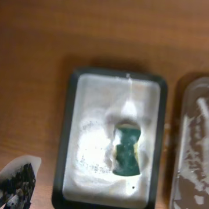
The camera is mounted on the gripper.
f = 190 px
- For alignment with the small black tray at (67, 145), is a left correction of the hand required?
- yes
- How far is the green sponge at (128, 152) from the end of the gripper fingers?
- 25.9 centimetres
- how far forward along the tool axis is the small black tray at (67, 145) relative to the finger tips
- 22.9 centimetres
